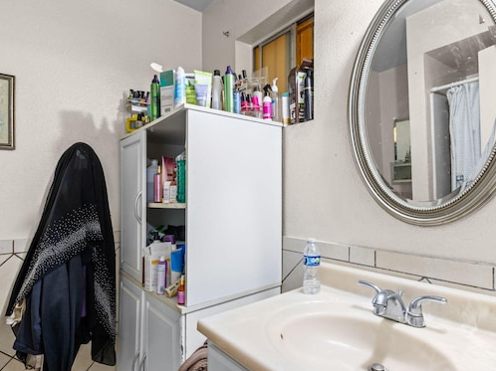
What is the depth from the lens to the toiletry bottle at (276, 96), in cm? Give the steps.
Edge pixels: (274, 78), (277, 121)
Physical size across the view ≈ 19.3 cm
Size in pixels = √((277 − 274)² + (121 − 78)²) = 43 px
Focal length ≈ 300 px
Distance from the camera = focal length × physical size ÷ size in pixels = 300 × 19.3 ÷ 43 = 134.7 cm
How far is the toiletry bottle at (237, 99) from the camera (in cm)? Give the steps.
Edge pixels: (237, 88), (236, 113)
Physical size across the view ≈ 10.3 cm
Size in pixels = √((237 − 236)² + (113 − 88)²) = 25 px
Distance from the camera = focal length × physical size ÷ size in pixels = 300 × 10.3 ÷ 25 = 123.6 cm
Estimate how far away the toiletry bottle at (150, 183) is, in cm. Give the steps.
Edge pixels: (153, 159), (149, 202)
Physical size across the view ≈ 20.1 cm
Size in pixels = √((153 − 149)² + (202 − 159)²) = 43 px
Distance from the camera = focal length × physical size ÷ size in pixels = 300 × 20.1 ÷ 43 = 140.2 cm
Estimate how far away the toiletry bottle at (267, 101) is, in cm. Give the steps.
Edge pixels: (267, 83), (267, 119)
Physical size across the view ≈ 14.9 cm
Size in pixels = 119 − 83 = 36 px
Distance from the camera = focal length × physical size ÷ size in pixels = 300 × 14.9 ÷ 36 = 124.2 cm
